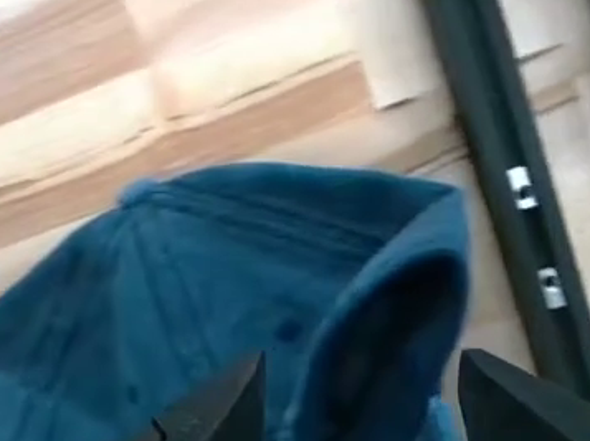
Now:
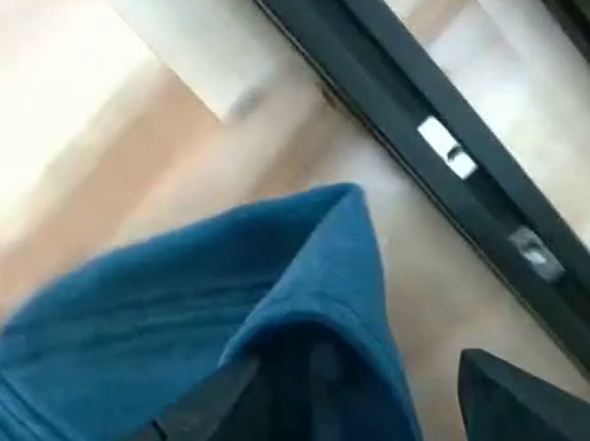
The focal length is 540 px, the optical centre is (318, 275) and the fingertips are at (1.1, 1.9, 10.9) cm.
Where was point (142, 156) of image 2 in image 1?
[311, 107]
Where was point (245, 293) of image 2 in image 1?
[343, 233]
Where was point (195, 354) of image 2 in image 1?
[290, 263]
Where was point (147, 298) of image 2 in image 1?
[274, 205]
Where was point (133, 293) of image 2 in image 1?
[264, 196]
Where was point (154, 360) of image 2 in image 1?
[258, 254]
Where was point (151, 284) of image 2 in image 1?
[279, 196]
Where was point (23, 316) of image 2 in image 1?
[182, 179]
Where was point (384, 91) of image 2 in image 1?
[495, 134]
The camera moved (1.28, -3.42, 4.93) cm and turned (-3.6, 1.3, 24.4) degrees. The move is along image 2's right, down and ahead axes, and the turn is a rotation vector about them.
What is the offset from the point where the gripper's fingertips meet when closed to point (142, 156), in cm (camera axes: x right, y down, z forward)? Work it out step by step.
Same point in image 1: (311, 107)
Lens distortion: small
With the camera's turn undone = (311, 107) rotated by (3.6, -1.3, -24.4) degrees = (221, 91)
Disparity in x = 221 - 142 = 79 px
Pixels from centre = 221 - 318 = -97 px
Depth = (focal length * move right - pixels from centre * move ahead) / disparity = (540 * 1.28 - (-97) * 4.93) / 79 = (691.2 - (-478.21)) / 79 = 1169.41 / 79 = 14.8 cm
Right of the camera = (x - centre x) * depth / focal length = (142 - 318) * 14.8 / 540 = -4.8 cm
Down from the camera = (y - centre y) * depth / focal length = (156 - 275) * 14.8 / 540 = -3.3 cm
From the fingertips = (right, down, depth) - fingertips = (-4.8, -3.3, 14.8) - (1.1, 1.9, 10.9) = (-5.9, -5.2, 3.9) cm
Between the fingers? no
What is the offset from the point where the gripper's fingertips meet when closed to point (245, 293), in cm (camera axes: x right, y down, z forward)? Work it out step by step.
Same point in image 1: (343, 233)
Lens distortion: small
With the camera's turn undone = (343, 233) rotated by (3.6, -1.3, -24.4) degrees = (304, 196)
Disparity in y = 196 - 293 = -97 px
Pixels from centre = 196 - 275 = -79 px
Depth = (focal length * move down - pixels from centre * move ahead) / disparity = (540 * (-3.42) - (-79) * 4.93) / (-97) = (-1846.8 - (-389.47)) / (-97) = -1457.33 / (-97) = 15.0 cm
Right of the camera = (x - centre x) * depth / focal length = (245 - 318) * 15.0 / 540 = -2.0 cm
Down from the camera = (y - centre y) * depth / focal length = (293 - 275) * 15.0 / 540 = 0.5 cm
From the fingertips = (right, down, depth) - fingertips = (-2.0, 0.5, 15.0) - (1.1, 1.9, 10.9) = (-3.1, -1.4, 4.1) cm
Between the fingers? no
